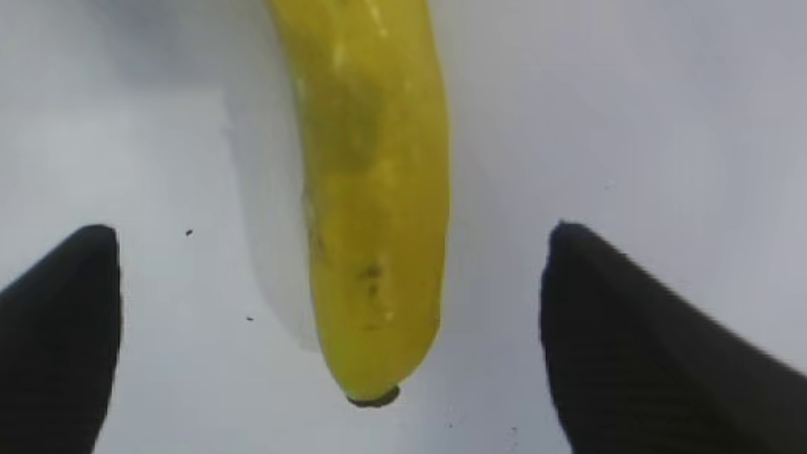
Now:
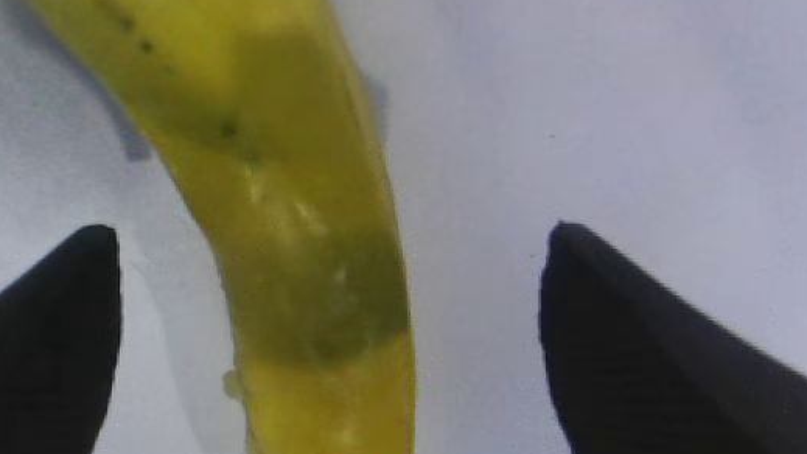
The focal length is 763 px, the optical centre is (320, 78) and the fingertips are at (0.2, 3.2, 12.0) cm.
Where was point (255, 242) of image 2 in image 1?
[333, 68]
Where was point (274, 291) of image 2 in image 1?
[347, 114]
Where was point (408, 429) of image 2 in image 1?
[441, 247]
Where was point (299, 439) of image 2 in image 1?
[358, 243]
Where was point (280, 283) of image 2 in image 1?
[352, 107]
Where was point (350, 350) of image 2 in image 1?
[402, 163]
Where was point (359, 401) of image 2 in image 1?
[407, 209]
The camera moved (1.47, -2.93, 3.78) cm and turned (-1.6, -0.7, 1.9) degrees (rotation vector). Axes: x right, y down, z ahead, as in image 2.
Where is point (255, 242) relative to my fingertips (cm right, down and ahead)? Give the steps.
Same point in image 1: (333, 68)
Lens distortion: small
Corrected for the turn = (333, 68) rotated by (1.6, 0.7, -1.9) degrees = (342, 46)
Disparity in y = 46 - 242 = -196 px
Pixels from centre = 46 - 78 = -32 px
Depth = (focal length * move down - pixels from centre * move ahead) / disparity = (763 * (-2.93) - (-32) * 3.78) / (-196) = (-2235.59 - (-120.96)) / (-196) = -2114.63 / (-196) = 10.8 cm
Right of the camera = (x - centre x) * depth / focal length = (255 - 320) * 10.8 / 763 = -0.9 cm
Down from the camera = (y - centre y) * depth / focal length = (242 - 78) * 10.8 / 763 = 2.3 cm
Offset = (right, down, depth) - fingertips = (-0.9, 2.3, 10.8) - (0.2, 3.2, 12.0) = (-1.1, -0.9, -1.2) cm
Between the fingers? maybe
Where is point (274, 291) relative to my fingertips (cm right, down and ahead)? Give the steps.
Same point in image 1: (347, 114)
Lens distortion: small
Corrected for the turn = (347, 114) rotated by (1.6, 0.7, -1.9) degrees = (357, 92)
Disparity in y = 92 - 291 = -199 px
Pixels from centre = 92 - 78 = 14 px
Depth = (focal length * move down - pixels from centre * move ahead) / disparity = (763 * (-2.93) - 14 * 3.78) / (-199) = (-2235.59 - 52.92) / (-199) = -2288.51 / (-199) = 11.5 cm
Right of the camera = (x - centre x) * depth / focal length = (274 - 320) * 11.5 / 763 = -0.7 cm
Down from the camera = (y - centre y) * depth / focal length = (291 - 78) * 11.5 / 763 = 3.2 cm
Offset = (right, down, depth) - fingertips = (-0.7, 3.2, 11.5) - (0.2, 3.2, 12.0) = (-0.9, 0.0, -0.5) cm
Between the fingers? yes
